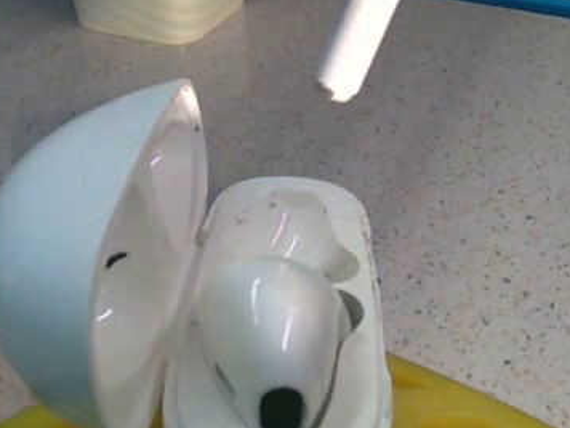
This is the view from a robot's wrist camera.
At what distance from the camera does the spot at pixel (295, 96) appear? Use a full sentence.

The spot at pixel (295, 96) lies at roughly 16.6 in from the camera.

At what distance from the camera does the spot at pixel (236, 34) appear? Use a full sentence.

The spot at pixel (236, 34) lies at roughly 19.7 in from the camera.

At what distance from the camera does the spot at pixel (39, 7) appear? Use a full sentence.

The spot at pixel (39, 7) lies at roughly 21.5 in from the camera.

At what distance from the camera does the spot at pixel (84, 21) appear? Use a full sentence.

The spot at pixel (84, 21) lies at roughly 19.9 in from the camera.

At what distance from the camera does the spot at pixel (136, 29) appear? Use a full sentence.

The spot at pixel (136, 29) lies at roughly 19.1 in from the camera.

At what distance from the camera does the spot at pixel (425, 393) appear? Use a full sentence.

The spot at pixel (425, 393) lies at roughly 2.9 in from the camera.

